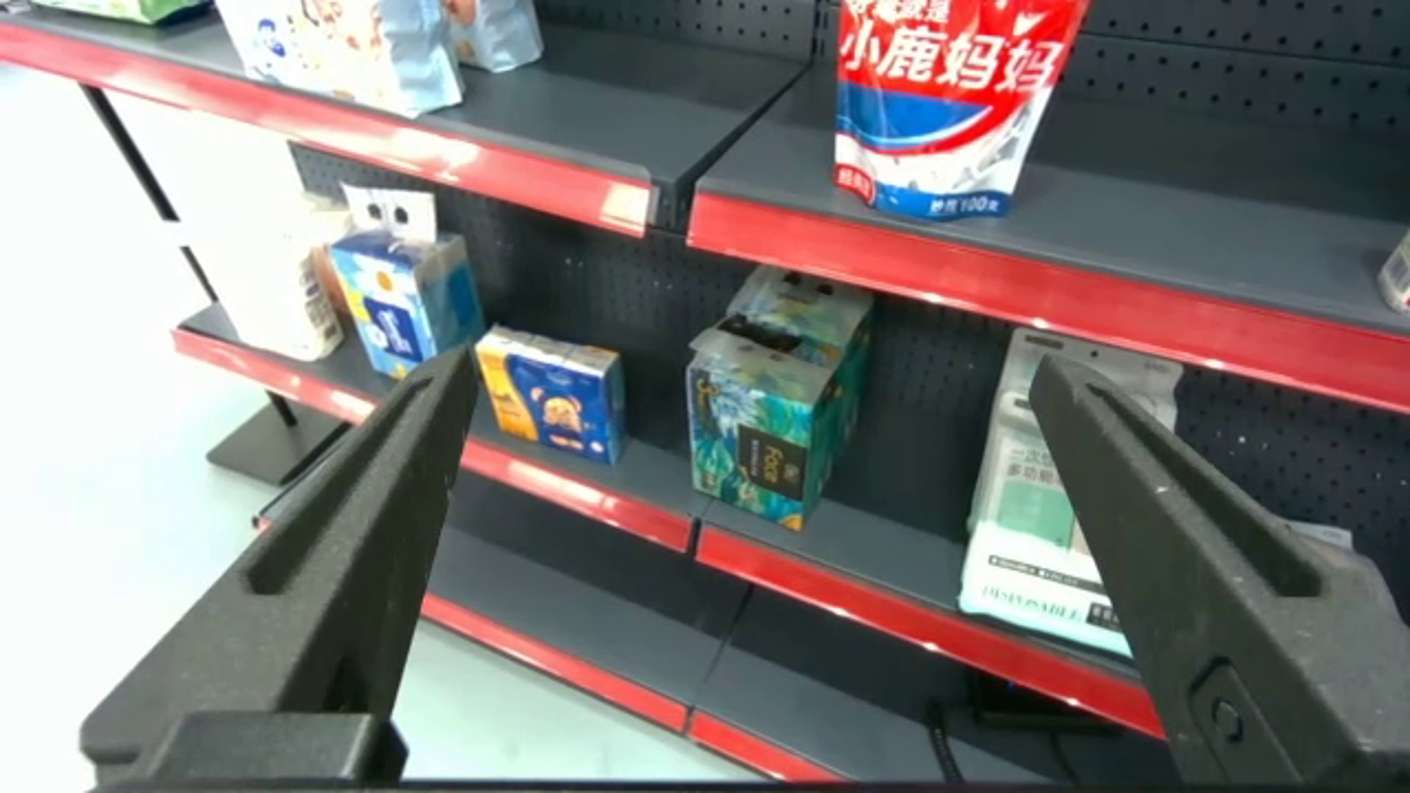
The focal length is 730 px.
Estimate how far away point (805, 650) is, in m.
1.044
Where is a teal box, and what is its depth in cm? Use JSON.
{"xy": [408, 285], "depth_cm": 80.7}
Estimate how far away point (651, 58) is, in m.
0.707
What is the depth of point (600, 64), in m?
0.689
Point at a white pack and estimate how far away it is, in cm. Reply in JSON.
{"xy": [1029, 584], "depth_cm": 67.7}
